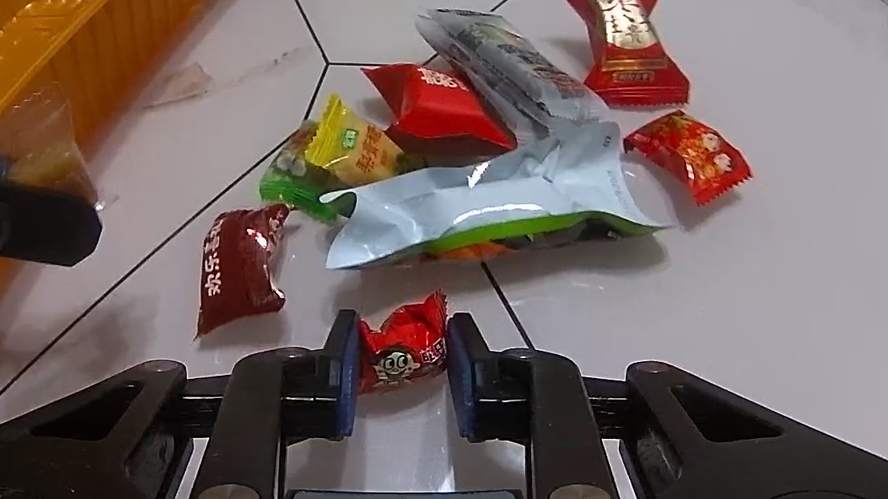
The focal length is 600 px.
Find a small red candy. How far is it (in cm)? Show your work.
Position in the image: (403, 348)
Opposite edges: (391, 312), (416, 379)
Span in the image = sqrt((416 - 391)^2 + (379 - 312)^2) = 72 px
True span ≈ 1.7 cm
Distance from the camera = focal length * true span / span in the image = 600 * 1.7 / 72 = 14.2 cm
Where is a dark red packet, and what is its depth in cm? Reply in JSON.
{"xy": [243, 267], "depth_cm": 18.7}
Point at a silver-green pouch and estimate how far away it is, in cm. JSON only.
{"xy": [486, 211], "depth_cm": 18.2}
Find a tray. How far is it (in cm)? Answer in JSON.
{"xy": [29, 30], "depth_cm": 33.5}
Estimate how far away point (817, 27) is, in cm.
28.9
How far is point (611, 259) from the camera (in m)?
0.197
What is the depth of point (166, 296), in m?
0.198
